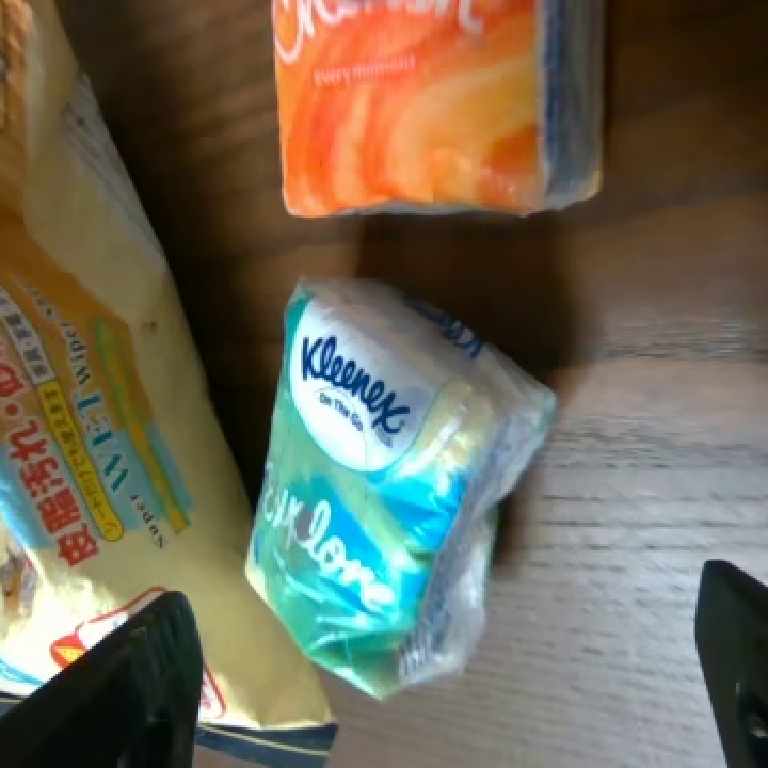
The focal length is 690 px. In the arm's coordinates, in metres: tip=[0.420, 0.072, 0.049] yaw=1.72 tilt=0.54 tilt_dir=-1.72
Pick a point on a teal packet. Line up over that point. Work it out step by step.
Teal packet: at (412, 417)
Going straight down, the gripper lands at: (568, 481)
Error right in the image: about -0.015 m
Error up in the image: about 0.022 m
Image right, in the arm's axes = (cos(yaw), sin(yaw)) = (cos(1.72), sin(1.72)) = (-0.149, 0.989)
Image up, in the arm's axes = (-sin(yaw), cos(yaw)) = (-0.989, -0.149)
Move = error right * image right + error up * image up = -0.015 * (-0.149, 0.989) + 0.022 * (-0.989, -0.149) = (-0.020, -0.018) m
New position = tip + move = (0.420, 0.072) + (-0.020, -0.018) = (0.400, 0.054) m
Length of the move = sqrt((-0.020)^2 + (-0.018)^2) = 0.027 m
Lined up before the move (within 0.02 m)? 0.027 >= 0.02, so no
